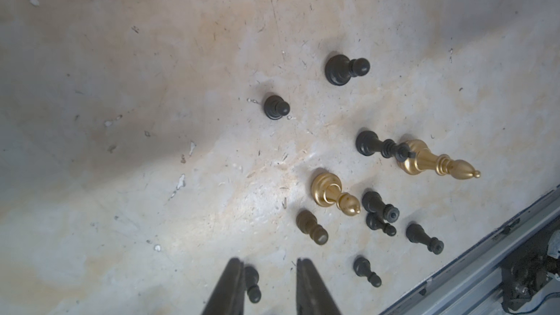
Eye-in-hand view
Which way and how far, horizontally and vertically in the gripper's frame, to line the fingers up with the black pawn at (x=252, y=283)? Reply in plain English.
Shift 7 mm left and 83 mm down.

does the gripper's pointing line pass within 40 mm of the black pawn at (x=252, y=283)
no

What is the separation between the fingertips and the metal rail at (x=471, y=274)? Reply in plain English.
It measures 309 mm.

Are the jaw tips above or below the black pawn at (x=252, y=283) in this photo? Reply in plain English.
In the photo, the jaw tips are above the black pawn at (x=252, y=283).

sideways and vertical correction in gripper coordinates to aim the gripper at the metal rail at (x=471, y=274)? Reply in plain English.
It's 233 mm right and 171 mm down.

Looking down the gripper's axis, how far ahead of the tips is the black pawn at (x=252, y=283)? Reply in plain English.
45 mm in the pointing direction.

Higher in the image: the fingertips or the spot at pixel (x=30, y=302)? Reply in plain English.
In the image, the fingertips appear higher than the spot at pixel (x=30, y=302).

